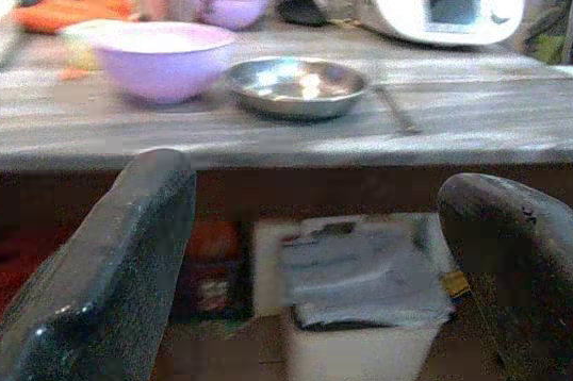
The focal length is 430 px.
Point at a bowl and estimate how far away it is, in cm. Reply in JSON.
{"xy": [163, 56], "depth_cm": 39.7}
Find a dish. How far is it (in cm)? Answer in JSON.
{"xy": [295, 86], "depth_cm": 50.2}
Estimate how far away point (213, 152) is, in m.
0.366
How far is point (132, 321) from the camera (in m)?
0.066
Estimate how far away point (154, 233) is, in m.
0.074
